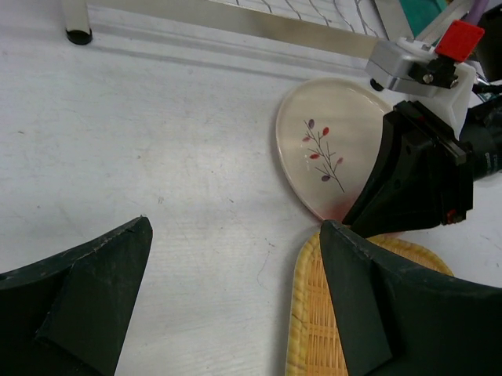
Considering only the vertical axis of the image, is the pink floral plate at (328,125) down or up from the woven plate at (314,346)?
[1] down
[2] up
2
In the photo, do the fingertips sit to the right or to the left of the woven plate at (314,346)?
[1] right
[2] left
2
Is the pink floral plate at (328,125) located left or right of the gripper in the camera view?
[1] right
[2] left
1
